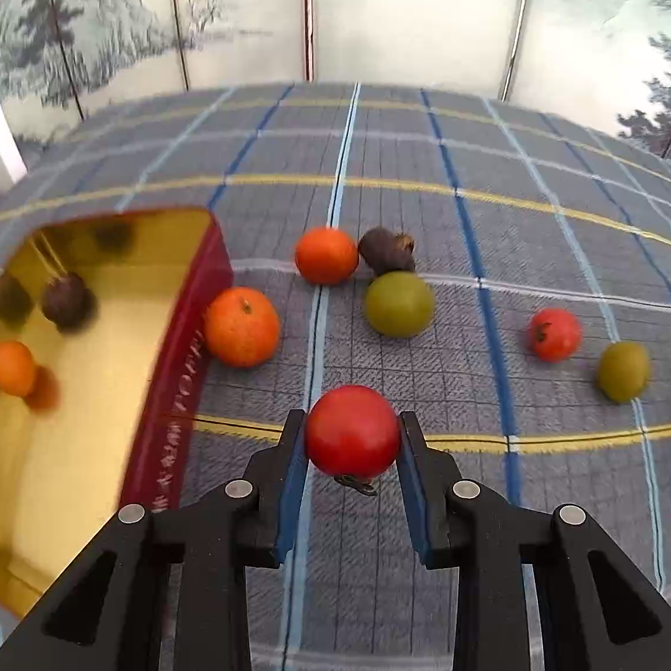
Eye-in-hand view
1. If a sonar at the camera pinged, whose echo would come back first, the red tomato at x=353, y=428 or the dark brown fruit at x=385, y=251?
The red tomato.
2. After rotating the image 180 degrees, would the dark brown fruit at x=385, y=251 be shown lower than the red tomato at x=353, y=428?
Yes.
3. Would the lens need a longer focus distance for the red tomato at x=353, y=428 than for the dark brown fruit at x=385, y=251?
No.
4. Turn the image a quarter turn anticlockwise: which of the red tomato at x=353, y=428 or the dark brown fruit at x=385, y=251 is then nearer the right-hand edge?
The red tomato.
